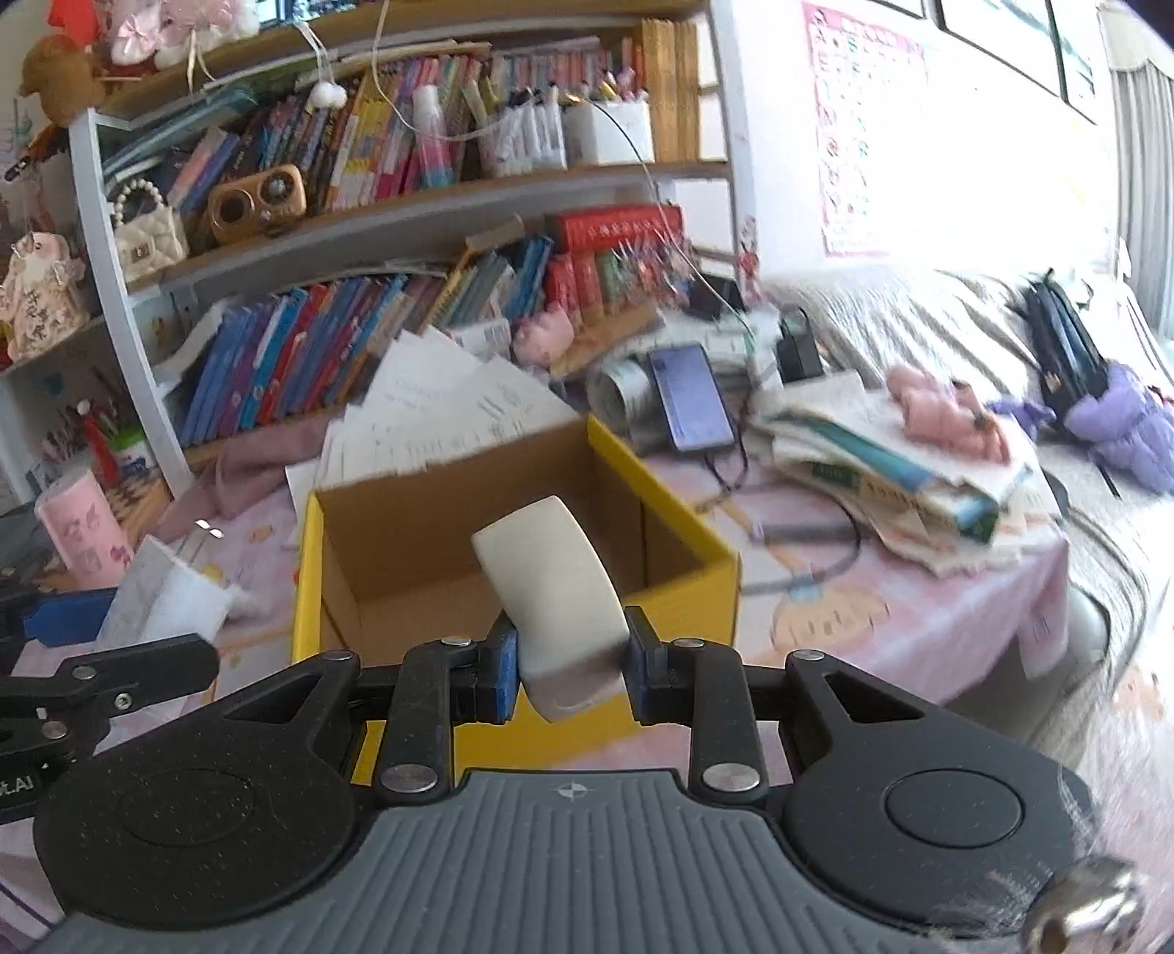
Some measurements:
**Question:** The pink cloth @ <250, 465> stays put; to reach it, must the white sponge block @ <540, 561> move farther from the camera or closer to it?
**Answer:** farther

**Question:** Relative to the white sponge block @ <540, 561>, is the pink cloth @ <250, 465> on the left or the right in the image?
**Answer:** left

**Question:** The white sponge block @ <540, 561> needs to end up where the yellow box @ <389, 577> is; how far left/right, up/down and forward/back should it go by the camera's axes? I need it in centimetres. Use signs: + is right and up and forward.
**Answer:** [-14.8, -6.0, 32.5]

